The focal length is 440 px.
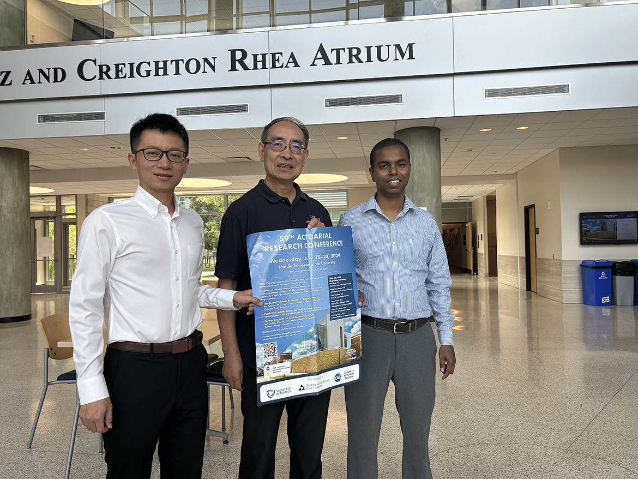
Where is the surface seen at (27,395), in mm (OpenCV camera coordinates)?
(-2677, 1435, 4047)

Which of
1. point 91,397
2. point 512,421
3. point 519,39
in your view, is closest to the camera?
point 91,397

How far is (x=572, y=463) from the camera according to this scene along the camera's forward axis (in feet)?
8.57

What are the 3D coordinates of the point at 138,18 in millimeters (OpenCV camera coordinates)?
(-3025, -3702, 7395)

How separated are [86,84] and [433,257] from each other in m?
7.47

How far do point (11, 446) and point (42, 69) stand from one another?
22.2 ft

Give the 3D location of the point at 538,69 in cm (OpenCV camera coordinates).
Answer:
(328, -255, 659)

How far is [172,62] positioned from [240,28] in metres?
1.24

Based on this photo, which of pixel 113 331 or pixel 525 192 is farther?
pixel 525 192

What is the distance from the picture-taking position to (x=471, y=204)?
21844mm

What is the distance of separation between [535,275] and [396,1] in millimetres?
8039

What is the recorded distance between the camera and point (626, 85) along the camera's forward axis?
255 inches

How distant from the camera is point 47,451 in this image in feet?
9.53

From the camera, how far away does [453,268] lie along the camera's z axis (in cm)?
2367

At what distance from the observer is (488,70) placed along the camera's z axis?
259 inches

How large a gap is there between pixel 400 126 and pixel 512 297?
5957 mm

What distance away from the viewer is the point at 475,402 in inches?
144

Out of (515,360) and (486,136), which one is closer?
(515,360)

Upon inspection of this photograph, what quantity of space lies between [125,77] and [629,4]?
25.5 ft

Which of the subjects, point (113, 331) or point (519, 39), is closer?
point (113, 331)

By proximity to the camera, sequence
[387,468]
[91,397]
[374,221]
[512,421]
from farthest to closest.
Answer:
[512,421] > [387,468] > [374,221] > [91,397]

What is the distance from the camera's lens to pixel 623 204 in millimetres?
9273

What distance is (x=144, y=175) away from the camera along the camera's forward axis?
1.62 metres
